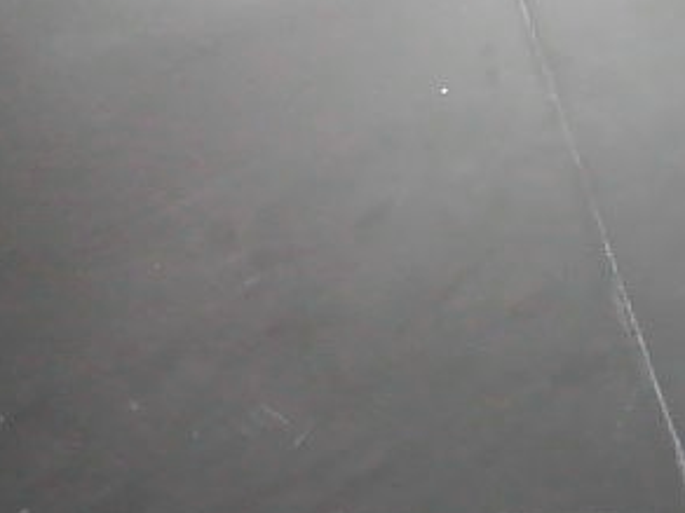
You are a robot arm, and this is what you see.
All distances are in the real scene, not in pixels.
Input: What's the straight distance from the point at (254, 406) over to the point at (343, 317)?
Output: Approximately 5.0 centimetres.
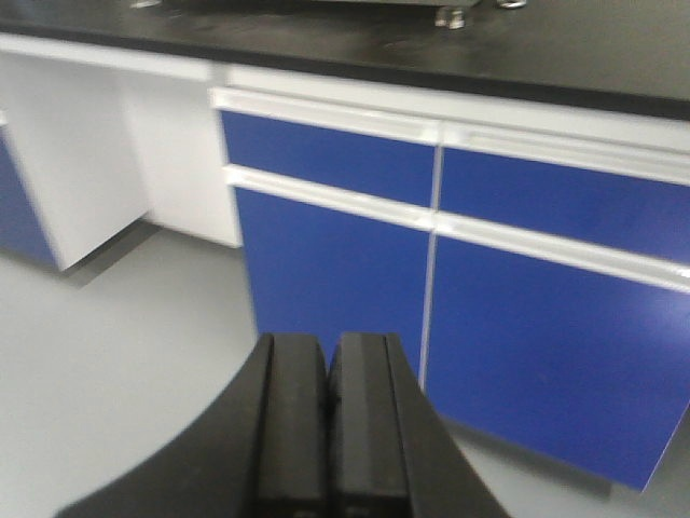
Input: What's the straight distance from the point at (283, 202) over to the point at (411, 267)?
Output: Approximately 25.0 centimetres.
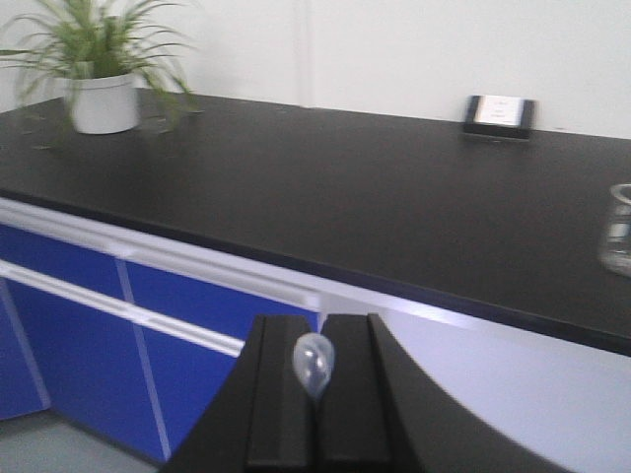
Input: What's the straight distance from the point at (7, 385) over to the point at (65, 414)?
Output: Approximately 15.7 centimetres.
